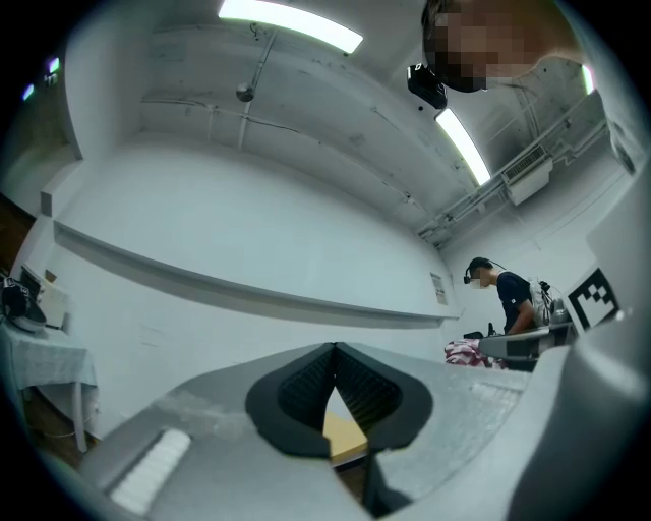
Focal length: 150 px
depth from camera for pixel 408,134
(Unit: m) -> 1.424 m.
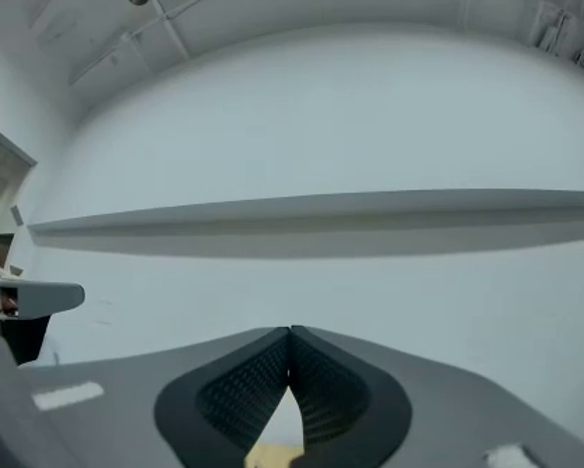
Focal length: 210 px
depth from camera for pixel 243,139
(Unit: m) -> 0.789 m.
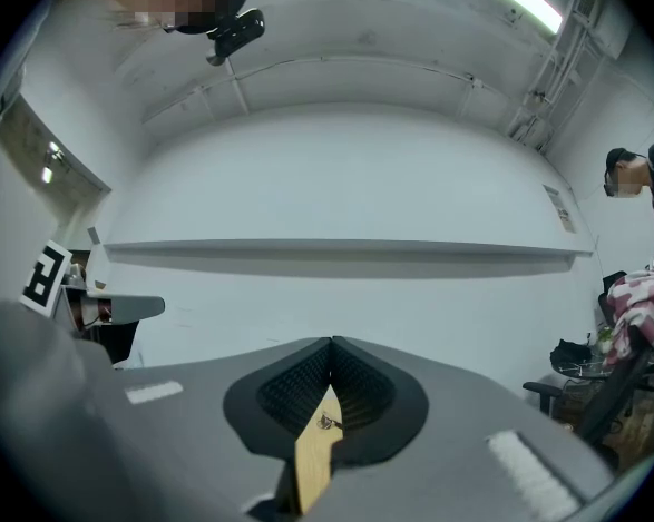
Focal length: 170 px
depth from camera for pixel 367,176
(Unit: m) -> 0.902 m.
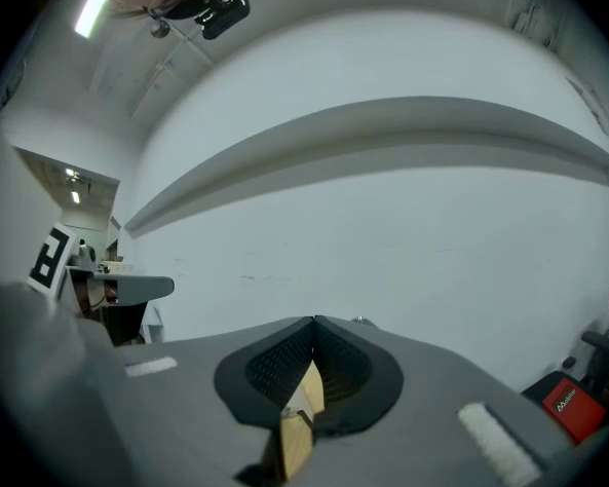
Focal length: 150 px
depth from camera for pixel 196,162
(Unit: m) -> 0.592 m.
